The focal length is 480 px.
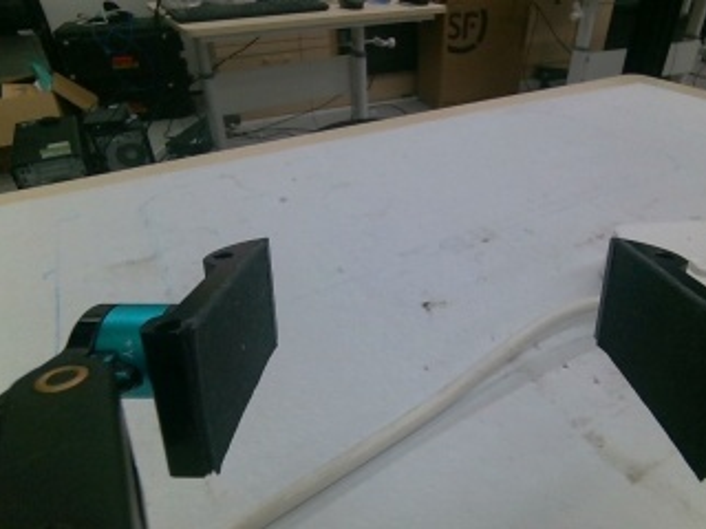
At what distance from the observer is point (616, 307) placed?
10.2 cm

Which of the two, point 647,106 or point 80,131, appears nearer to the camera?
point 647,106

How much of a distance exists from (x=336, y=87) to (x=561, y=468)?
1.911 metres

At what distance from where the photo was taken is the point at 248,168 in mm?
405

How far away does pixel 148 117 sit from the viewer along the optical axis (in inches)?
96.26

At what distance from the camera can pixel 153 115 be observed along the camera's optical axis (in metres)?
2.445

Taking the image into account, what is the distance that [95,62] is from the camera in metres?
2.283

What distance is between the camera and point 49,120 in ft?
4.999

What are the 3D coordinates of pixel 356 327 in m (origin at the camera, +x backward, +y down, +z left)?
(-0.240, 0.031, -0.002)

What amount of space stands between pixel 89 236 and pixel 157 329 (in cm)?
29.3

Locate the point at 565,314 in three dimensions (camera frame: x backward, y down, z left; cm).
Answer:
(-23.2, 2.5, -10.7)

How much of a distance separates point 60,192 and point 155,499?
0.294 meters

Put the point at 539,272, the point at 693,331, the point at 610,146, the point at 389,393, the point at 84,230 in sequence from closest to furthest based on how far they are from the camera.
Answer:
the point at 693,331 → the point at 389,393 → the point at 539,272 → the point at 84,230 → the point at 610,146

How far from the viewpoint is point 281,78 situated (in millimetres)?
1818

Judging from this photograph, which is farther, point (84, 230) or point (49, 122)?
point (49, 122)

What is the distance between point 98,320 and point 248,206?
0.275 metres

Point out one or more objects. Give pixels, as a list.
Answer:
- white cable (446, 402)

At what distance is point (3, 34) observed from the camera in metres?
2.368
